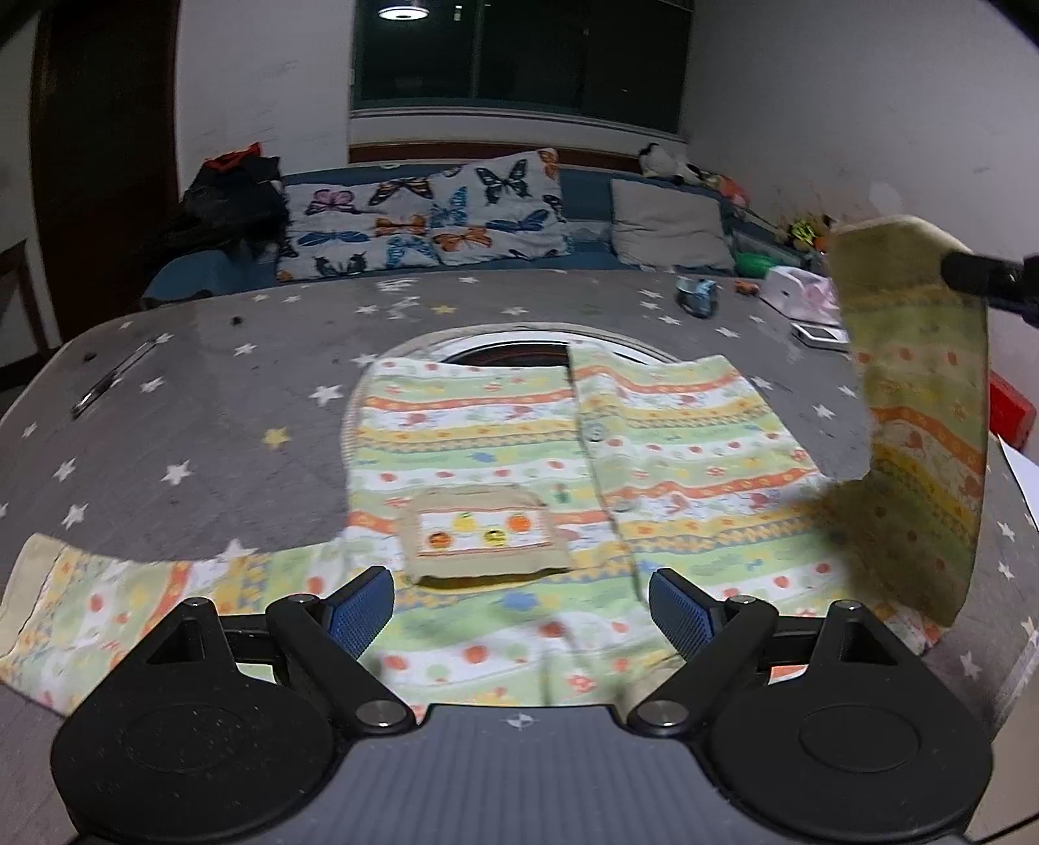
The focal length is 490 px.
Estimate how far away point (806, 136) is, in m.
1.675
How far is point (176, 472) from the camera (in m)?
0.263
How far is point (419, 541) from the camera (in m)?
0.235
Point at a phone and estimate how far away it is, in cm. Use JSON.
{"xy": [821, 335], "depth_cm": 53.6}
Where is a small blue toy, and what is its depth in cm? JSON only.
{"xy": [699, 296], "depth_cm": 53.1}
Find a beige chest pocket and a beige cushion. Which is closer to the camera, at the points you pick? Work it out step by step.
Beige chest pocket: pixel (484, 535), depth ≈ 24.5 cm
Beige cushion: pixel (669, 224), depth ≈ 196.6 cm
Compare the depths: 24.5 < 196.6
Closer to the camera: beige chest pocket
